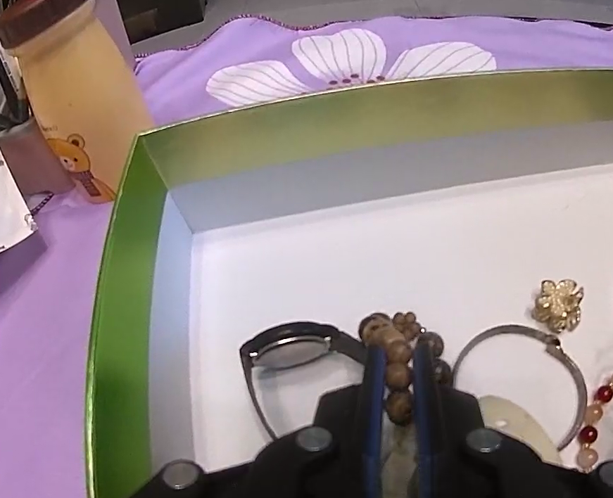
Which is farther from the spot the photo was taken from, the surface at <164, 181> or the surface at <269, 357>?
A: the surface at <164, 181>
B: the surface at <269, 357>

A: the surface at <164, 181>

Looking at this photo, what's the depth of the surface at <285, 480>?
A: 69 mm
B: 40 mm

A: 69 mm

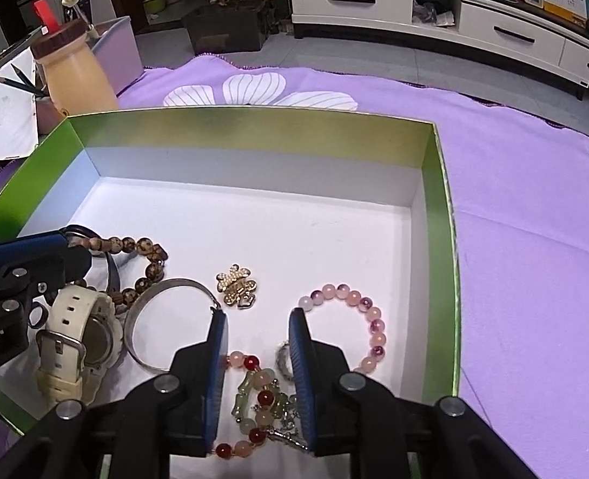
Which is farther from the spot the photo was taken from, the surface at <90, 167> or the surface at <443, 64>?
A: the surface at <90, 167>
B: the surface at <443, 64>

B: the surface at <443, 64>

Looking at this photo, what's the depth of the surface at <290, 41>?
A: 870 mm
B: 1522 mm
C: 497 mm
D: 2662 mm

B: 1522 mm

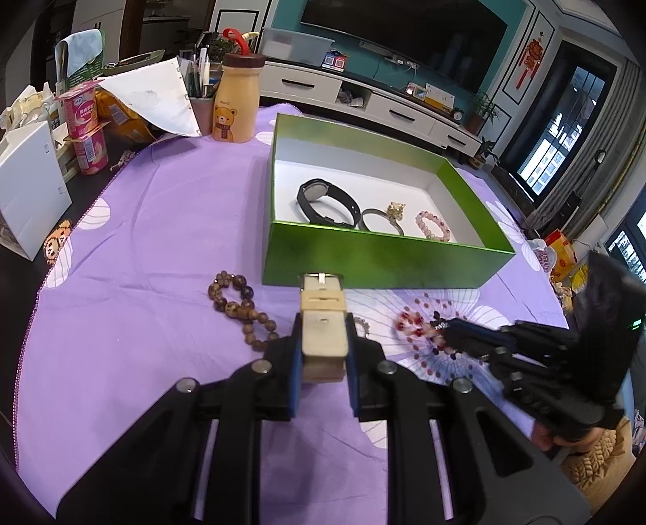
Which is farther from the spot the photo was taken from, the surface at <349, 79> or the surface at <191, 65>?
A: the surface at <191, 65>
B: the surface at <349, 79>

B: the surface at <349, 79>

Looking at this photo, what's the depth of the surface at <321, 82>?
A: 1438 mm
B: 2057 mm

A: 1438 mm

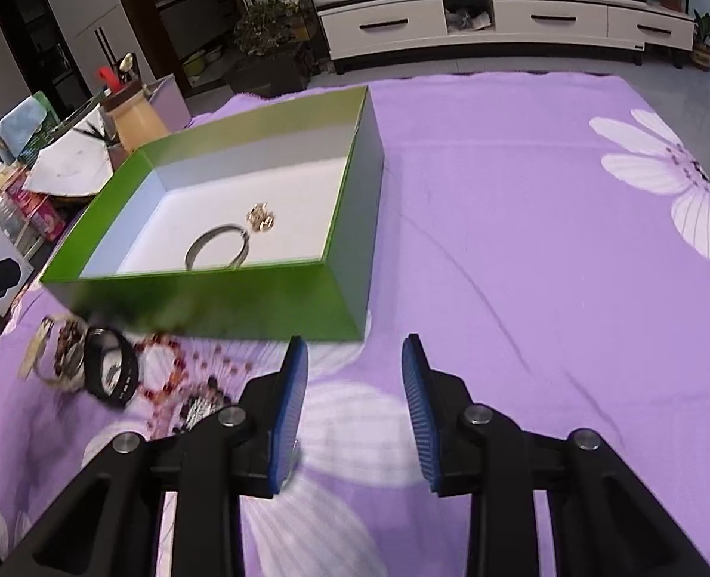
Which is farther from the spot the photo was taken from, the surface at <587, 341> or the surface at <426, 448>?
A: the surface at <587, 341>
B: the surface at <426, 448>

A: the surface at <587, 341>

Looking at this photo, what's the depth of the surface at <353, 154>?
A: 214 mm
B: 92 mm
C: 140 mm
D: 60 mm

A: 214 mm

